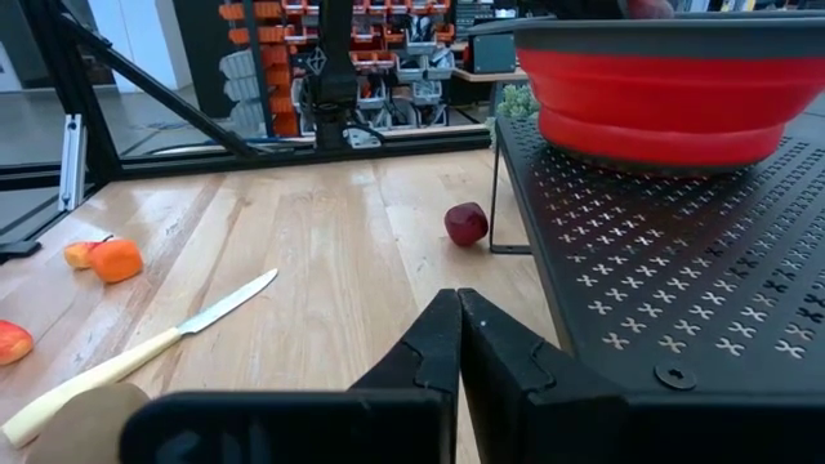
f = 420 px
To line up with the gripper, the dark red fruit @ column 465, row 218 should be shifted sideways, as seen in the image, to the left.
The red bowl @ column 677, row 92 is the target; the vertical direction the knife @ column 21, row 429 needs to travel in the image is up.
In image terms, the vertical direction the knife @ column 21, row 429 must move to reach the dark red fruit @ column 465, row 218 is up.
